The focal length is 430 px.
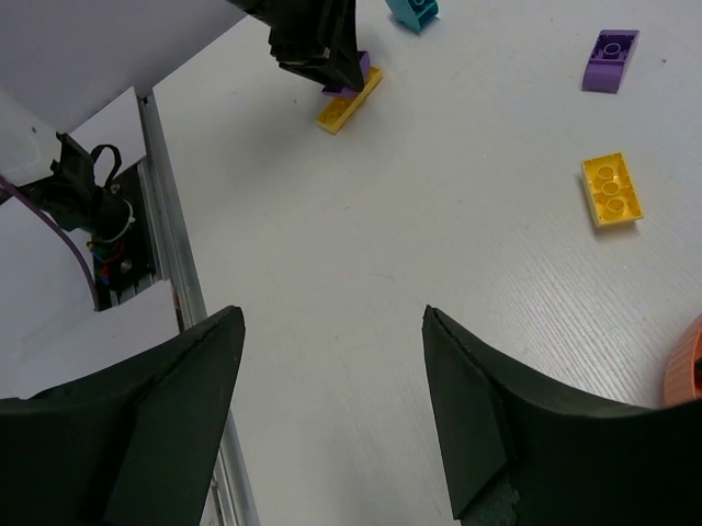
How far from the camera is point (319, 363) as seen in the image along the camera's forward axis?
421 millimetres

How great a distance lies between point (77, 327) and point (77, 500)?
2.016ft

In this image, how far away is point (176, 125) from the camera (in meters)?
0.67

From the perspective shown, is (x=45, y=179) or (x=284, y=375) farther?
(x=45, y=179)

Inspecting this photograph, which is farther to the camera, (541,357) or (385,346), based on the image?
(385,346)

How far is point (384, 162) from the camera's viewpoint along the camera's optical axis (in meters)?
0.48

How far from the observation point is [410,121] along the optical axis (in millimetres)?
487

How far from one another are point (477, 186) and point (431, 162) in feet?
0.20

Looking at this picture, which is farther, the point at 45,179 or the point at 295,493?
the point at 45,179

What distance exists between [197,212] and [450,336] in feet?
1.71

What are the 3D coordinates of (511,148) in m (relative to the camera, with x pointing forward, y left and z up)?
(0.424, -0.159, 0.120)

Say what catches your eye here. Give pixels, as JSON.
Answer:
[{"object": "teal lego", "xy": [416, 12]}]

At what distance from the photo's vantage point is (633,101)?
0.39m

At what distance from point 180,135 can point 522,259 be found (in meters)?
0.53

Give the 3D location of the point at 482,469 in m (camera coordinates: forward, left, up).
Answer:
(0.086, -0.026, -0.041)

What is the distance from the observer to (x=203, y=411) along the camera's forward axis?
11.1 centimetres

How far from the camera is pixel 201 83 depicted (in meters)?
0.69

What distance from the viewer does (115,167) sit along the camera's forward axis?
637 millimetres
